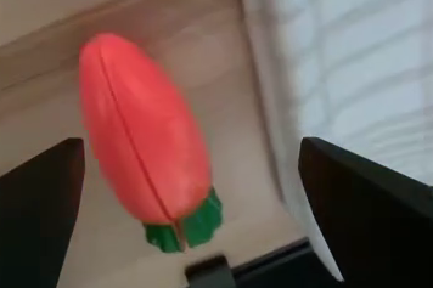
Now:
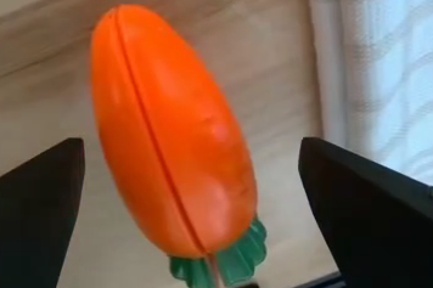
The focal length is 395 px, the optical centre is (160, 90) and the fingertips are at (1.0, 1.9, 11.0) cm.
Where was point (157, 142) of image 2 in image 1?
[131, 136]
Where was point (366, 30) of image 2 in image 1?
[286, 47]
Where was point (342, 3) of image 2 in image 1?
[268, 26]
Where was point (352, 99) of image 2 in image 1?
[283, 97]
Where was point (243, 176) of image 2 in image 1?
[200, 160]
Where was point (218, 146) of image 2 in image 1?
[178, 137]
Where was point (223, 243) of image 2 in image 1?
[185, 212]
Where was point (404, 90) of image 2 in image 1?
[324, 89]
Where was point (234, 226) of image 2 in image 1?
[193, 198]
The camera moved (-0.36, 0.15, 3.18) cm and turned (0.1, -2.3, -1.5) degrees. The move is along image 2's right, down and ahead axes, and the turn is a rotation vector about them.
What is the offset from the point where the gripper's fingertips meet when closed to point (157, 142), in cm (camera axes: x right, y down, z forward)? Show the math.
In image 1: (131, 136)
Lens distortion: small
Without the rotation = (131, 136) rotated by (-0.1, 2.3, 1.5) degrees = (146, 136)
Parallax in x = 146 − 157 = -11 px
Pixels from centre = 146 − 160 = -14 px
Depth = (focal length × move right − pixels from centre × move ahead) ÷ parallax = (395 × (-0.36) − (-14) × 3.18) ÷ (-11) = (-142.2 − (-44.52)) ÷ (-11) = -97.68 ÷ (-11) = 8.9 cm
Right of the camera = (x − centre x) × depth ÷ focal length = (157 − 160) × 8.9 ÷ 395 = -0.1 cm
Down from the camera = (y − centre y) × depth ÷ focal length = (142 − 90) × 8.9 ÷ 395 = 1.2 cm
Offset = (right, down, depth) − fingertips = (-0.1, 1.2, 8.9) − (1.0, 1.9, 11.0) = (-1.1, -0.7, -2.1) cm
Between the fingers? maybe
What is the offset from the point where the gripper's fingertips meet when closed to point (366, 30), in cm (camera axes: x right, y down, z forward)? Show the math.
In image 1: (286, 47)
Lens distortion: small
Without the rotation = (286, 47) rotated by (-0.1, 2.3, 1.5) degrees = (305, 51)
Parallax in x = 305 − 366 = -61 px
Pixels from centre = 305 − 160 = 145 px
Depth = (focal length × move right − pixels from centre × move ahead) ÷ parallax = (395 × (-0.36) − 145 × 3.18) ÷ (-61) = (-142.2 − 461.1) ÷ (-61) = -603.3 ÷ (-61) = 9.9 cm
Right of the camera = (x − centre x) × depth ÷ focal length = (366 − 160) × 9.9 ÷ 395 = 5.2 cm
Down from the camera = (y − centre y) × depth ÷ focal length = (30 − 90) × 9.9 ÷ 395 = -1.5 cm
Offset = (right, down, depth) − fingertips = (5.2, -1.5, 9.9) − (1.0, 1.9, 11.0) = (4.2, -3.4, -1.1) cm
Between the fingers? no
